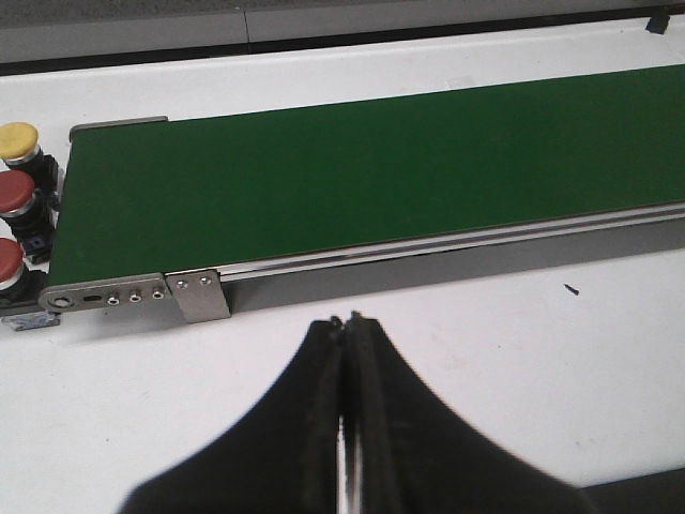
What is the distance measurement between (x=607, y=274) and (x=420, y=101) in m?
0.212

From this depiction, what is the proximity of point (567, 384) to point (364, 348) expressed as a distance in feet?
1.086

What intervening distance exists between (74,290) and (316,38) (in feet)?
1.307

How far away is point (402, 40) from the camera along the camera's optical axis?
0.620 meters

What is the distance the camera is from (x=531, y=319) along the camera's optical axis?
410mm

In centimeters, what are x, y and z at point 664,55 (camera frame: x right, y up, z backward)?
(36.7, 20.4, -60.5)

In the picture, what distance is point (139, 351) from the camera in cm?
39.3

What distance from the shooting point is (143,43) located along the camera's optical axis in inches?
22.71

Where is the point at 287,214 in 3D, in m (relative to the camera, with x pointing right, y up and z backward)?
(-0.041, 0.013, -0.381)

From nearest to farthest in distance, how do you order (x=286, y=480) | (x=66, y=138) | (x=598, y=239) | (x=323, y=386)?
(x=286, y=480), (x=323, y=386), (x=598, y=239), (x=66, y=138)

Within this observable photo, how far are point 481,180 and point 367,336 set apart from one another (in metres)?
0.315

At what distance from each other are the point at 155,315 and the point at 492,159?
290 millimetres

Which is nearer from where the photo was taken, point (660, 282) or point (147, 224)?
point (147, 224)

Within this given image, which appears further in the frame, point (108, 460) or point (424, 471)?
point (108, 460)

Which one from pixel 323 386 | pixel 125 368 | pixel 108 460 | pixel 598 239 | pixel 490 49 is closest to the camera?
pixel 323 386

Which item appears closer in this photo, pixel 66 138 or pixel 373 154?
pixel 373 154

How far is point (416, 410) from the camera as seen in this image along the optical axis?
0.080 metres

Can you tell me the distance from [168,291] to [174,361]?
0.201 feet

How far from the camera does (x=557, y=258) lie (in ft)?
1.455

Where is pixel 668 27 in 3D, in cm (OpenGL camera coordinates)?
(39.1, 24.8, -63.6)

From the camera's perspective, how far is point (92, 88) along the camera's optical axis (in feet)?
1.838

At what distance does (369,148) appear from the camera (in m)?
0.420

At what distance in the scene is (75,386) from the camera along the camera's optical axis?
1.238ft
